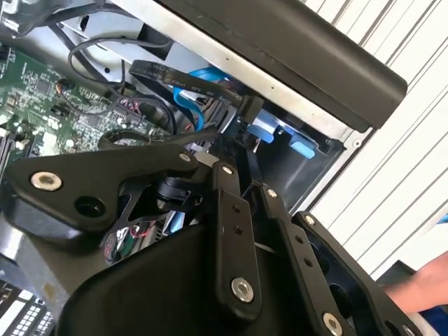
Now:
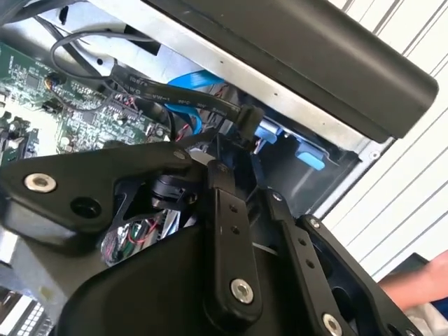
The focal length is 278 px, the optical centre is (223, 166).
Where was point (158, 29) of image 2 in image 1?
[174, 30]
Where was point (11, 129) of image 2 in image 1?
[18, 131]
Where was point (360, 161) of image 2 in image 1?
[345, 149]
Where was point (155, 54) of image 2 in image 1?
[164, 59]
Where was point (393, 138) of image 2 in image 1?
[372, 129]
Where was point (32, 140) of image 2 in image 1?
[37, 142]
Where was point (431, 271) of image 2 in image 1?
[418, 282]
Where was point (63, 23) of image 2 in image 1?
[83, 30]
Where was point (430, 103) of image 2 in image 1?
[401, 99]
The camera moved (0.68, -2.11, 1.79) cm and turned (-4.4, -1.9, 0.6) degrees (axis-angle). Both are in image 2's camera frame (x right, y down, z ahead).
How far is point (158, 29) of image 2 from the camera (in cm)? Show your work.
In image 1: (174, 30)
Lens distortion: small
Corrected for the turn = (174, 30) rotated by (4.4, 1.9, -0.6) degrees = (180, 4)
Shift in y = 4 - 29 = -25 px
Pixels from centre = 4 - 166 = -162 px
Depth = (focal length × move down - pixels from centre × move ahead) / shift = (278 × (-2.11) - (-162) × 1.79) / (-25) = (-586.58 - (-289.98)) / (-25) = -296.6 / (-25) = 11.9 cm
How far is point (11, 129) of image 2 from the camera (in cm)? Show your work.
In image 1: (18, 131)
Lens distortion: small
Corrected for the turn = (18, 131) rotated by (4.4, 1.9, -0.6) degrees = (29, 112)
Shift in x = 29 - 11 = 18 px
Pixels from centre = 29 - 223 = -194 px
Depth = (focal length × move right - pixels from centre × move ahead) / shift = (278 × 0.68 - (-194) × 1.79) / 18 = (189.04 - (-347.26)) / 18 = 536.3 / 18 = 29.8 cm
